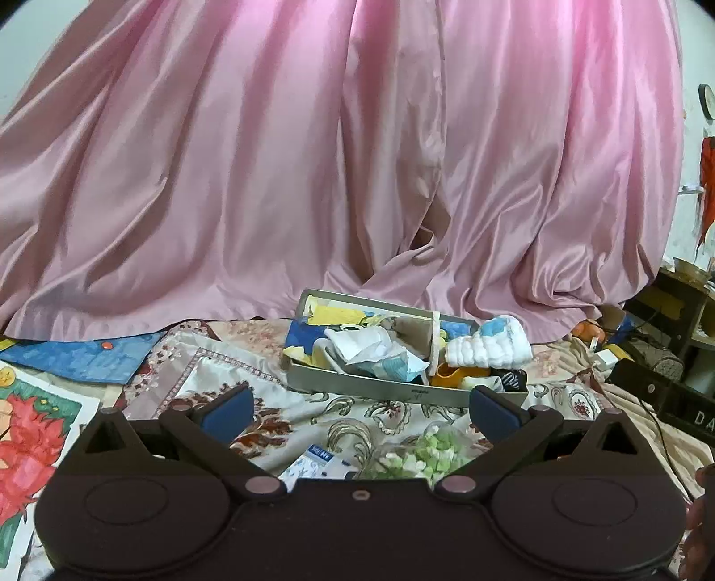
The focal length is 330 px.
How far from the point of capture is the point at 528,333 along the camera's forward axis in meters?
0.68

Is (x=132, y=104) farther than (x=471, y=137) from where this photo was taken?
No

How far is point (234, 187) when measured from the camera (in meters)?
0.57

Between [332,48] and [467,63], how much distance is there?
0.30 m

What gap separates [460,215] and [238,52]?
0.60 meters

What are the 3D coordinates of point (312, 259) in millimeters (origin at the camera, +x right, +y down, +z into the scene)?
(-105, -104, 698)

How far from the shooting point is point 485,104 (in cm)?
63.8

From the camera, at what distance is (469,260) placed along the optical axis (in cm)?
76.4

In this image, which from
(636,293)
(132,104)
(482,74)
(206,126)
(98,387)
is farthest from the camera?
(636,293)

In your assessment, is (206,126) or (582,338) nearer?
(206,126)

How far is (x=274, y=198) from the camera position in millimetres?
598

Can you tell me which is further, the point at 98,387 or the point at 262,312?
the point at 262,312

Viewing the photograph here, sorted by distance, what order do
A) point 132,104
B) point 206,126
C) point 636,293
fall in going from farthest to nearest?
point 636,293, point 206,126, point 132,104

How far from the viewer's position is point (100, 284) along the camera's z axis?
1.245ft

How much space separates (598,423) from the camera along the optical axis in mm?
73

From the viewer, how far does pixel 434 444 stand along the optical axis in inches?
11.53

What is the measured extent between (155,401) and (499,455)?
36.0 centimetres

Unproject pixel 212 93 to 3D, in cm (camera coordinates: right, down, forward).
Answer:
(-27.4, -39.4, 47.4)

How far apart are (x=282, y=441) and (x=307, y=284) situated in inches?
17.34

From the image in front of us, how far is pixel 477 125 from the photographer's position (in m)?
0.66

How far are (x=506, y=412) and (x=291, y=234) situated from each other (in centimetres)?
60.7

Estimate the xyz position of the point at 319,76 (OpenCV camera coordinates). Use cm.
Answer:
(-8.1, -44.3, 52.0)

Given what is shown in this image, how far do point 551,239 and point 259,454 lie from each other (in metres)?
0.79
